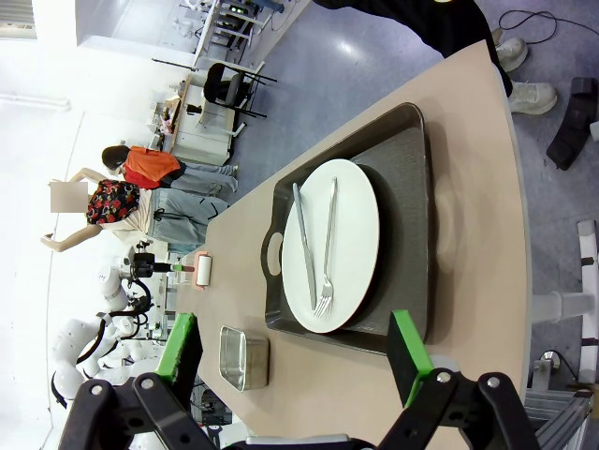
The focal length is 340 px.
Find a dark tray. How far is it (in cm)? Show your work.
Pixel: (389, 149)
Endpoints: (348, 136), (348, 346)
Size in the image = 346 - 136 = 210 px
Real size ≈ 29.6 cm
Depth = focal length * real size / size in the image = 340 * 29.6 / 210 = 47.9 cm
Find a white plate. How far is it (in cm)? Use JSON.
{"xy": [354, 239], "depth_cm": 45.2}
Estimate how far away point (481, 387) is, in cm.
8.8
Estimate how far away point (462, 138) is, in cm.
33.4
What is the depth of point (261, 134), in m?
3.552
